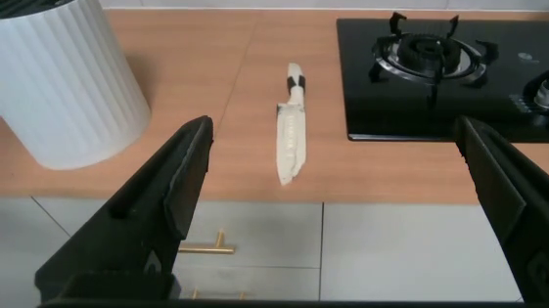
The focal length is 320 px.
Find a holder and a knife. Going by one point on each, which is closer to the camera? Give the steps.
Holder: pixel (64, 73), depth ≈ 35.4 cm
Knife: pixel (293, 125), depth ≈ 46.7 cm
Depths: 35.4 < 46.7
Closer: holder
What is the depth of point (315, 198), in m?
0.399
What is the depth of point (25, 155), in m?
0.436
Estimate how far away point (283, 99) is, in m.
0.540
